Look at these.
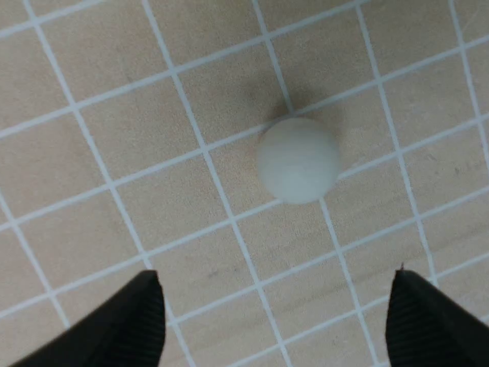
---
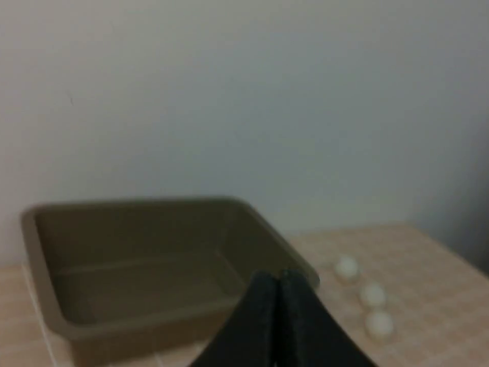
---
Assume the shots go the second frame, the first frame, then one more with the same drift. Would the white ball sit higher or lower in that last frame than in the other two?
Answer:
higher
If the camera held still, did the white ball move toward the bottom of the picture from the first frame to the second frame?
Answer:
yes
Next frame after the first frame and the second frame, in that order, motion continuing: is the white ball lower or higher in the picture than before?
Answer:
lower
